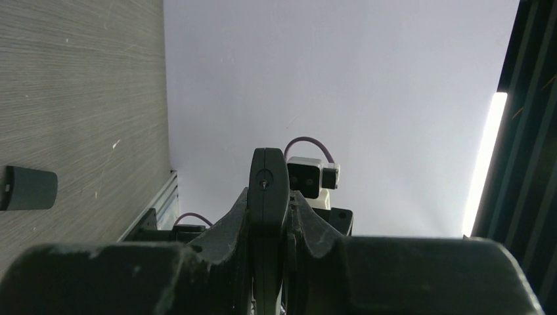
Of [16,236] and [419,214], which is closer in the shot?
[16,236]

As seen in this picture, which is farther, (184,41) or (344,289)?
(184,41)

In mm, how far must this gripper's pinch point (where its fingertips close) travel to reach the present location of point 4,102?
254

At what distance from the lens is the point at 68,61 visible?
31.8 cm

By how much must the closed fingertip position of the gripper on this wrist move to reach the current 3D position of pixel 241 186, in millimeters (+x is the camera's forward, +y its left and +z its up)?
(676, 105, -63)

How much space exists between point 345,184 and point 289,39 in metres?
0.441

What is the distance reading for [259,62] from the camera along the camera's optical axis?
0.731 meters

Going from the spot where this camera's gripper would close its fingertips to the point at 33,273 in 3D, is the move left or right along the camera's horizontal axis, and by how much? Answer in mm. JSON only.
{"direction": "left", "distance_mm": 24}

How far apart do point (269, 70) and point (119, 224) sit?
1.636 ft

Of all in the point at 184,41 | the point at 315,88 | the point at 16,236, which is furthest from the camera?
the point at 315,88

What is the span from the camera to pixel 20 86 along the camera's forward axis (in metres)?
0.254

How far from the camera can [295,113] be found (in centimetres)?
77.9

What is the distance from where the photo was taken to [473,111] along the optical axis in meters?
0.828

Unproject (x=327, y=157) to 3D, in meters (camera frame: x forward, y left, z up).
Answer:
(0.821, -0.141, 0.001)

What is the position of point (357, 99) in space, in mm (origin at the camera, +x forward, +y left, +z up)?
(785, -219, 163)

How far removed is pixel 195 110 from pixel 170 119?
69mm

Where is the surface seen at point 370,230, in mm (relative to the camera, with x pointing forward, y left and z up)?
(911, -297, -232)

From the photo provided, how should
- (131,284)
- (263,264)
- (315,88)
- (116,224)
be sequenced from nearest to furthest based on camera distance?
(131,284)
(263,264)
(116,224)
(315,88)

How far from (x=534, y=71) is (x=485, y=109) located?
155.7 cm

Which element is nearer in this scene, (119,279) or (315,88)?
(119,279)

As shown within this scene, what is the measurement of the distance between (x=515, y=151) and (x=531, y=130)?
164 mm

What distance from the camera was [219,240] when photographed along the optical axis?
0.258ft

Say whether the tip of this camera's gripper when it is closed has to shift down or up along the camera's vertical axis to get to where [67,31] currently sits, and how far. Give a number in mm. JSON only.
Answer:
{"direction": "up", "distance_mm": 160}

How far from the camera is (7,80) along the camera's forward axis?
0.240 metres

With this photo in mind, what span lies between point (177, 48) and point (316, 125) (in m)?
0.411

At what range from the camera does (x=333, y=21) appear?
28.36 inches

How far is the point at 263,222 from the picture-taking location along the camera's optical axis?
0.304 feet
